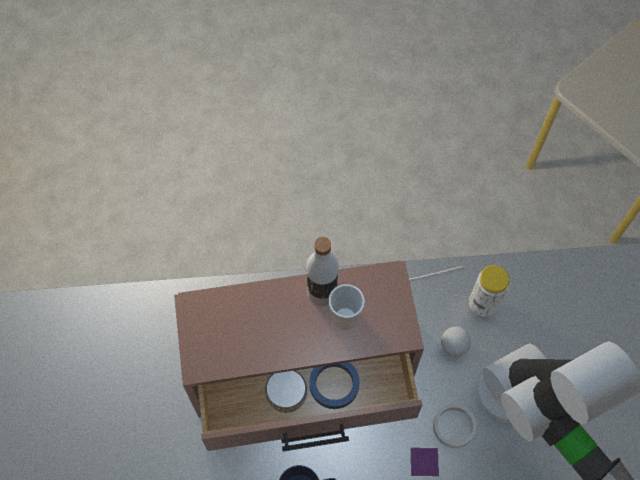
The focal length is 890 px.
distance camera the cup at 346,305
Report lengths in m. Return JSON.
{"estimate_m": 1.77}
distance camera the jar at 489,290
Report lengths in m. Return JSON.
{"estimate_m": 1.92}
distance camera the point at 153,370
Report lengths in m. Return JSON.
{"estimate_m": 2.00}
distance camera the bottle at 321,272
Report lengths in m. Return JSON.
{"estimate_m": 1.65}
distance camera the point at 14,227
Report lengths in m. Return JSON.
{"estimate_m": 3.00}
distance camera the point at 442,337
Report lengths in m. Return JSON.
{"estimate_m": 1.99}
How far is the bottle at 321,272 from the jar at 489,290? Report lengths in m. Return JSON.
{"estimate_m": 0.45}
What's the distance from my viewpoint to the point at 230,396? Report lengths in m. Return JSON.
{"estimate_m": 1.83}
